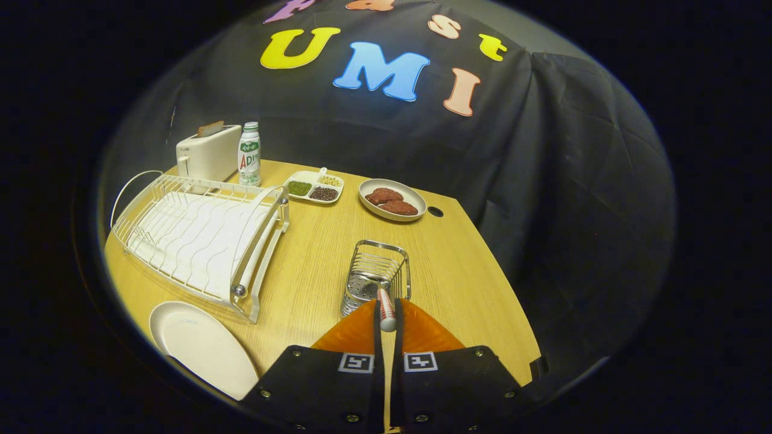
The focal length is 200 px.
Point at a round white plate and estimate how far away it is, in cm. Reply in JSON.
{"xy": [371, 184], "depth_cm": 58.0}
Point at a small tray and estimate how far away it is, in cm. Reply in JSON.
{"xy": [306, 176], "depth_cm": 51.8}
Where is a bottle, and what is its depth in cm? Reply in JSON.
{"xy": [250, 136], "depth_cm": 31.9}
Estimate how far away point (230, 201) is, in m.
0.32
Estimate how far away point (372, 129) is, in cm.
71.4
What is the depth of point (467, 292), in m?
0.34
